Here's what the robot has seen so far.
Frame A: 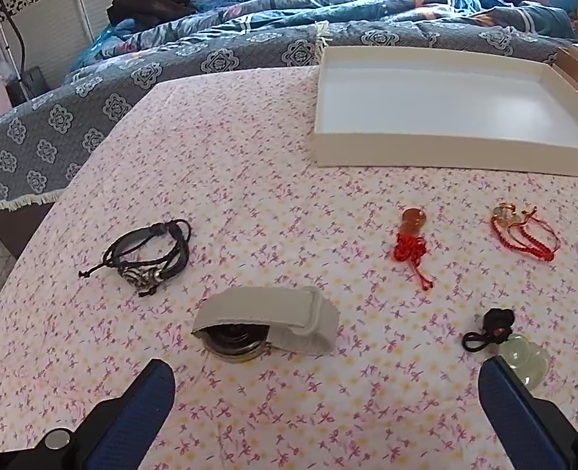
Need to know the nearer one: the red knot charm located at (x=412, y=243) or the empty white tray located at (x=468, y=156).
The red knot charm.
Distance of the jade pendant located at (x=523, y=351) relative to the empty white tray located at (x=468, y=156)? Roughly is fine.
18 cm.
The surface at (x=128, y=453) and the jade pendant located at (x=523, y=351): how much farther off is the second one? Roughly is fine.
9 cm.
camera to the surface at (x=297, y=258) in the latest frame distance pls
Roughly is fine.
25 cm.
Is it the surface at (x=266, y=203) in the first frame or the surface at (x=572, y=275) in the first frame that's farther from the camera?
The surface at (x=266, y=203) in the first frame.
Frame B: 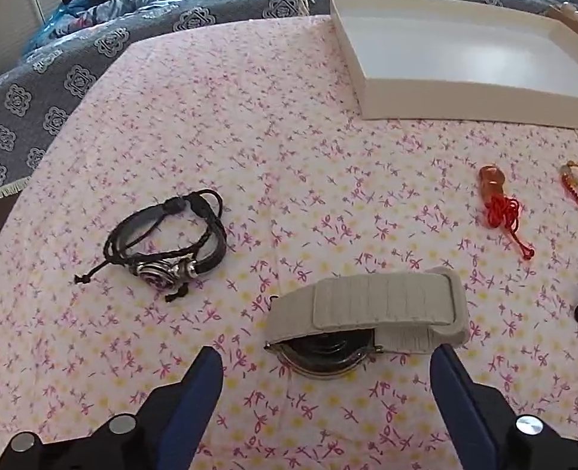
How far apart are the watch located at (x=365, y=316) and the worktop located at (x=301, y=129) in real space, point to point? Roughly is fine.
16 cm.
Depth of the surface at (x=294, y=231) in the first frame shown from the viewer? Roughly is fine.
27 cm.
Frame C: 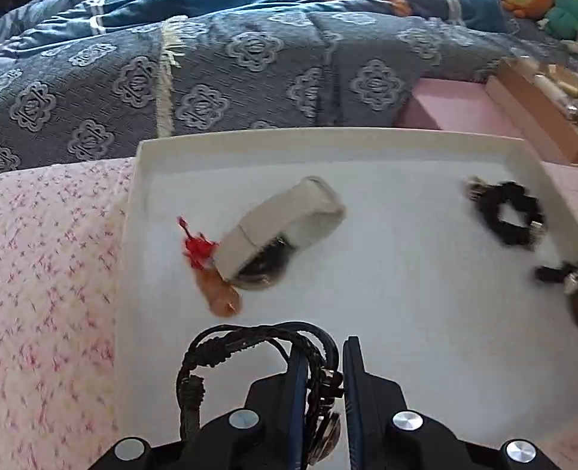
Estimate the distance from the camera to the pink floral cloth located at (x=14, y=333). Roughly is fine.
18 cm.
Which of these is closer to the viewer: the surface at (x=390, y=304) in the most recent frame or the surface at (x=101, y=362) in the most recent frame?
The surface at (x=101, y=362) in the most recent frame.
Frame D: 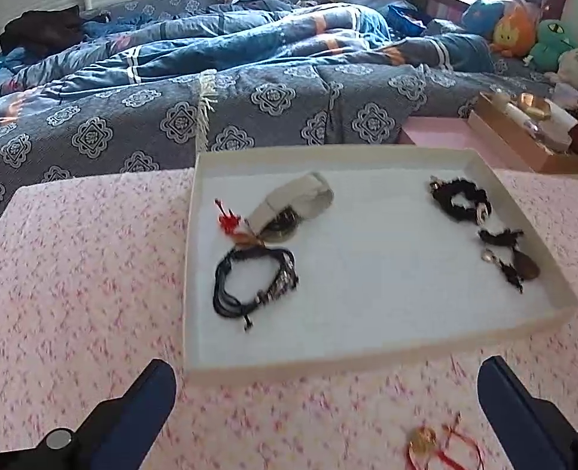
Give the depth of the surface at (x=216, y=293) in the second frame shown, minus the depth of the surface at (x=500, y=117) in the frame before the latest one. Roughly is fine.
-36 cm.
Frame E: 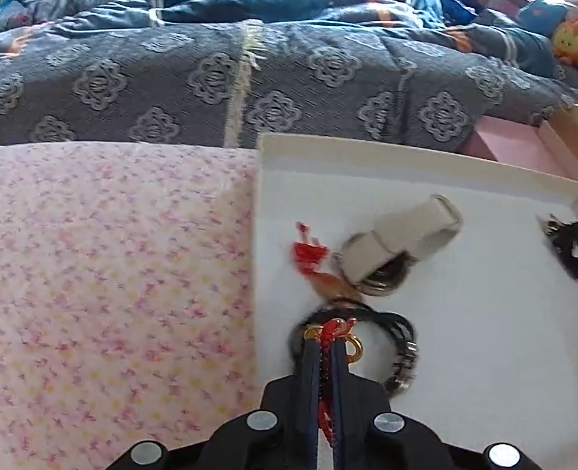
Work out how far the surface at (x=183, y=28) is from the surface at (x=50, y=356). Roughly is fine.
55 cm.
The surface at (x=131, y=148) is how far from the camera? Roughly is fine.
28 cm.
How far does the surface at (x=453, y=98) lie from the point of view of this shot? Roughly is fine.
53 cm.
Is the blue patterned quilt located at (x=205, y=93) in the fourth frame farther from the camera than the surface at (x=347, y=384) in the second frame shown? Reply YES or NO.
YES.
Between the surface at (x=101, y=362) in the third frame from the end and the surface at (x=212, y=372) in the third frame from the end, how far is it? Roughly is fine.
7 cm.
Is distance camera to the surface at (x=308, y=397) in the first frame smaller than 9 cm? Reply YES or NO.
NO.
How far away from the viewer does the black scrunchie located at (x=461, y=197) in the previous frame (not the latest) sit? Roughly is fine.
39 cm.
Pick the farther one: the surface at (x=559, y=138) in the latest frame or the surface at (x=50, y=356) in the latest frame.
The surface at (x=559, y=138) in the latest frame.
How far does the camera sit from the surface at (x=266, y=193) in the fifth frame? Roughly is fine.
25 cm.
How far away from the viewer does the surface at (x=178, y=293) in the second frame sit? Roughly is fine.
18 cm.
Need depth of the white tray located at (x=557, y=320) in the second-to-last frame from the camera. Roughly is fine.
25 cm.
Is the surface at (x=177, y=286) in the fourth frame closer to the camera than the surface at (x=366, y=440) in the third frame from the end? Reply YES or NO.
NO.
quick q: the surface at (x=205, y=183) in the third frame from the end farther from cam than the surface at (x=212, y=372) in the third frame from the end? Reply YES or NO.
YES.
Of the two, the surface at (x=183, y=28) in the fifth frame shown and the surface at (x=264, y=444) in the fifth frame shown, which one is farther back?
The surface at (x=183, y=28) in the fifth frame shown.
